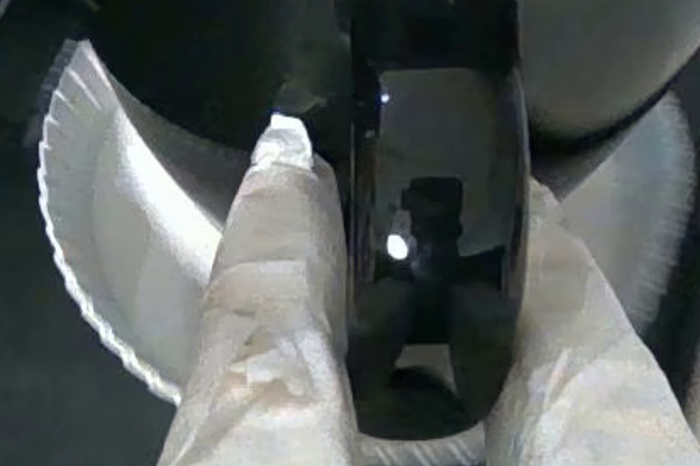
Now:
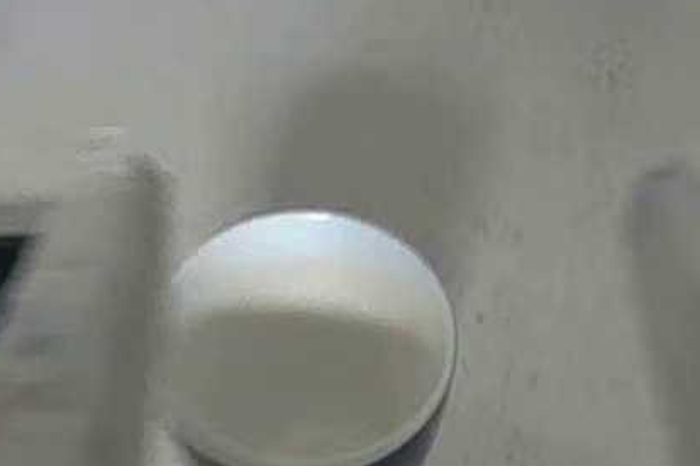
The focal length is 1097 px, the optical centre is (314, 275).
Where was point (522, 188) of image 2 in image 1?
out of view
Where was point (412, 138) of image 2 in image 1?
out of view
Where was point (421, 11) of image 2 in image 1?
out of view
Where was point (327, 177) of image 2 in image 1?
out of view
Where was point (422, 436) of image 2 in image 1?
out of view
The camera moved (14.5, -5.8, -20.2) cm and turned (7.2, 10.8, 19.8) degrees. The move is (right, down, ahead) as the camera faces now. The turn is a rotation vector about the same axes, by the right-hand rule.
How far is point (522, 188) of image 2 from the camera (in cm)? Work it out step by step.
Same point in image 1: out of view, so can't triangulate
Depth ≈ 46.5 cm
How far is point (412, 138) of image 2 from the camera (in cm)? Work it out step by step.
Same point in image 1: out of view, so can't triangulate
Depth ≈ 48.2 cm
